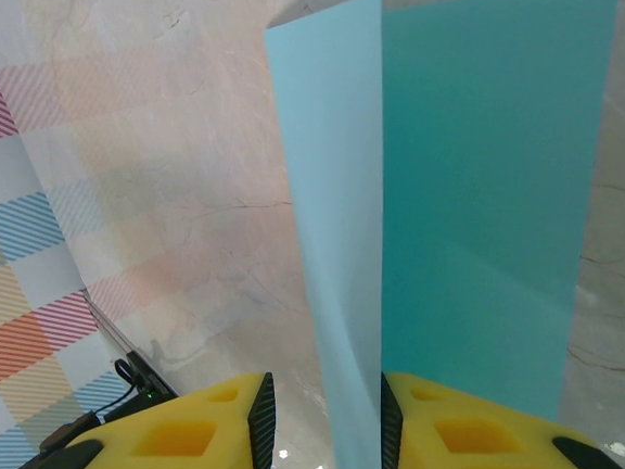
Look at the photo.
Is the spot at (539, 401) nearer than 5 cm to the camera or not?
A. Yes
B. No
B

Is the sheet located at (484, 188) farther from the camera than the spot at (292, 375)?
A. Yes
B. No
B

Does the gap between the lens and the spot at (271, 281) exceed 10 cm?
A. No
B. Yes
B

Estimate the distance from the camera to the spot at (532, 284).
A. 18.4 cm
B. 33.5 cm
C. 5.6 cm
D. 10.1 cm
D

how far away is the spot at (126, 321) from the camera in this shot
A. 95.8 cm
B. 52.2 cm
B

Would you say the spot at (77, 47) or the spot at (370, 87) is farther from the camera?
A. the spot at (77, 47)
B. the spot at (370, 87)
A

